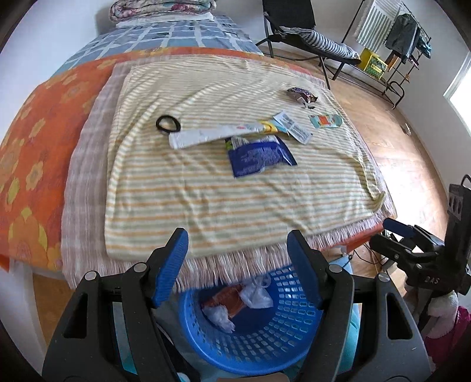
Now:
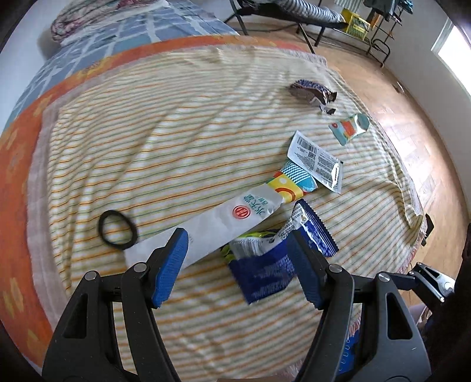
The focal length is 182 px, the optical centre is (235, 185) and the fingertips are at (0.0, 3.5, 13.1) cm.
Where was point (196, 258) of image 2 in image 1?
[210, 139]
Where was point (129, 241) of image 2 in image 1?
[174, 130]
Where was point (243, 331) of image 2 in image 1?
[227, 196]
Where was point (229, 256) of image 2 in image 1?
[229, 147]
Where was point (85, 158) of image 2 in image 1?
[153, 93]
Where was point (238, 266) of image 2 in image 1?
[233, 153]
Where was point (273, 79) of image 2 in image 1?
[277, 85]
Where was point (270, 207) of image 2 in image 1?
[256, 127]
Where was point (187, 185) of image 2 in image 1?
[215, 116]
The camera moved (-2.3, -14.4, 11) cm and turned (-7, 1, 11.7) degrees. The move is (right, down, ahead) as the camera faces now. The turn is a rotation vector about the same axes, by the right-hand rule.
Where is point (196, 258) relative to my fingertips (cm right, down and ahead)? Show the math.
Match in image 1: (210, 139)
Lens distortion: small
Corrected for the turn = (210, 139) rotated by (7, -1, -11.7) degrees = (194, 121)
Disparity in y = 121 - 258 = -137 px
Pixels from centre = 121 - 185 = -64 px
Depth = (focal length · move down - pixels from centre · move ahead) / disparity = (182 · (-14.4) - (-64) · 11) / (-137) = (-2620.8 - (-704)) / (-137) = -1916.8 / (-137) = 14.0 cm
Right of the camera ≈ -3.2 cm
Down from the camera ≈ 6.1 cm
From the fingertips = (right, down, depth) - fingertips = (-3.2, 6.1, 14.0) - (0.0, 3.5, 13.1) = (-3.2, 2.6, 0.9) cm
Would the fingertips close on that exact spot? no
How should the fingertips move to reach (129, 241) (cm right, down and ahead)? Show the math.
Match in image 1: (174, 130)
Lens distortion: too large to triangulate
Depth ≈ 13.8 cm
Right of the camera ≈ -9.6 cm
Down from the camera ≈ 5.0 cm
From the fingertips = (right, down, depth) - fingertips = (-9.6, 5.0, 13.8) - (0.0, 3.5, 13.1) = (-9.6, 1.5, 0.7) cm
Would the fingertips close on that exact spot? no
